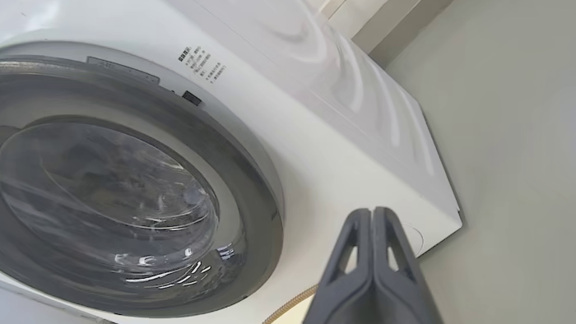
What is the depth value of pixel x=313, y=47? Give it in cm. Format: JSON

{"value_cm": 59.5}

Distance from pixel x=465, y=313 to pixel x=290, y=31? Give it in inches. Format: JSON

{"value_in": 18.0}

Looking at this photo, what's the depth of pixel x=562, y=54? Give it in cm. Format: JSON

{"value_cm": 61.9}

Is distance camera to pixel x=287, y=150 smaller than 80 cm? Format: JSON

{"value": true}

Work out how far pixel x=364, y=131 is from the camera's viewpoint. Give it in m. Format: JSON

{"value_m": 0.539}

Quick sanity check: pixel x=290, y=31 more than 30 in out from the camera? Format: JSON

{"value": false}

